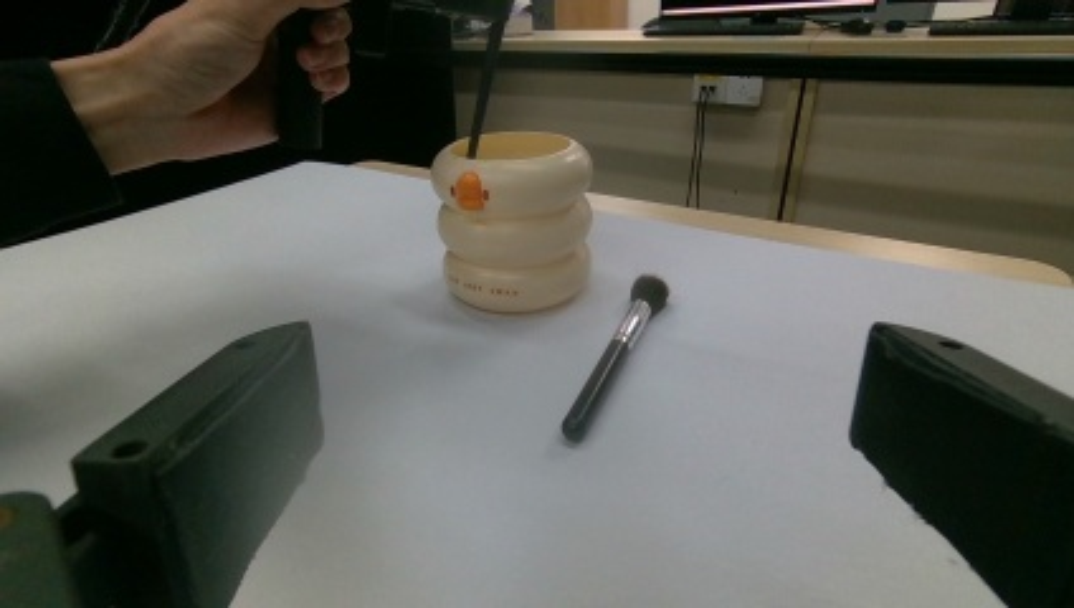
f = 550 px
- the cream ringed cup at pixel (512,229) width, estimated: 9.6 centimeters.
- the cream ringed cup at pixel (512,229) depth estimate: 32.7 centimeters.
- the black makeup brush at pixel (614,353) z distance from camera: 29.9 centimeters.
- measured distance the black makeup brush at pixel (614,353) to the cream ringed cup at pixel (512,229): 9.5 centimeters.
